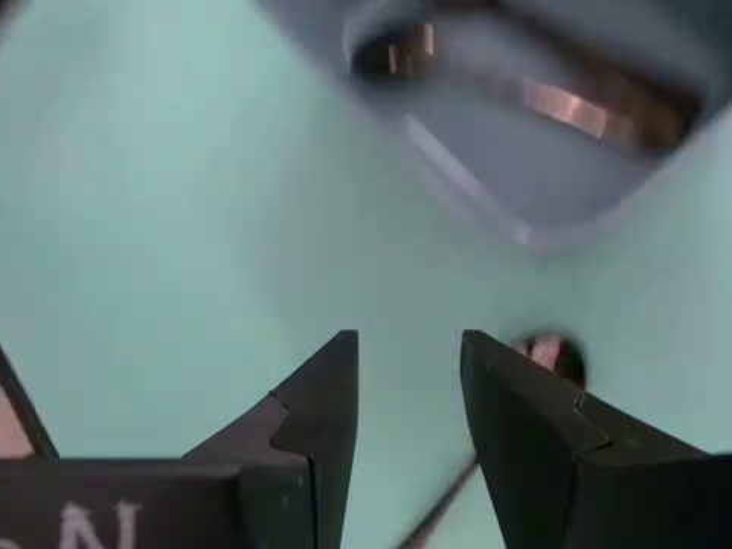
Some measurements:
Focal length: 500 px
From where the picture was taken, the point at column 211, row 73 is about 33.1 centimeters away.
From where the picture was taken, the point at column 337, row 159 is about 28.3 centimeters away.
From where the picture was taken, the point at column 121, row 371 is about 31.8 centimeters away.
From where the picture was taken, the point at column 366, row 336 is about 26.0 centimeters away.
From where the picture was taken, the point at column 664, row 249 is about 21.4 centimeters away.
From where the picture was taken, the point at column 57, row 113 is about 38.6 centimeters away.
